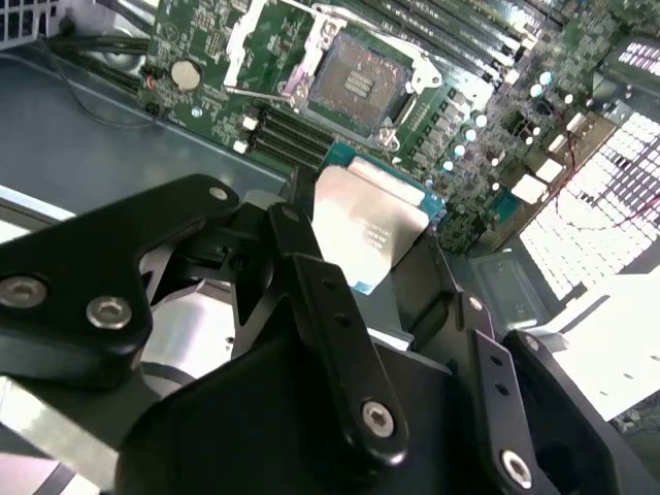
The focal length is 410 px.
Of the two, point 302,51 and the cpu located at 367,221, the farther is point 302,51.
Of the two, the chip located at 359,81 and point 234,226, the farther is the chip located at 359,81.
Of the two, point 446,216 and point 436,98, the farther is point 446,216.
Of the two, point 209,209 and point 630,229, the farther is point 630,229.
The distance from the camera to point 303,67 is 11.1 inches.
